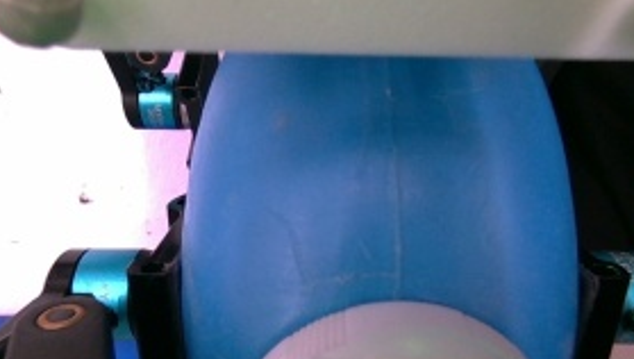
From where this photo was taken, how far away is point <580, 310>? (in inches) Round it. 3 inches
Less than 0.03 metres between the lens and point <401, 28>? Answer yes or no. no
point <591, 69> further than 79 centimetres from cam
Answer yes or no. no
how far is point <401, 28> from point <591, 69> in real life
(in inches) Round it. 15 inches
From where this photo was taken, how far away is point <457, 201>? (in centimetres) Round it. 7 centimetres
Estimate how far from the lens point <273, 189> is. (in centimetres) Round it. 7 centimetres
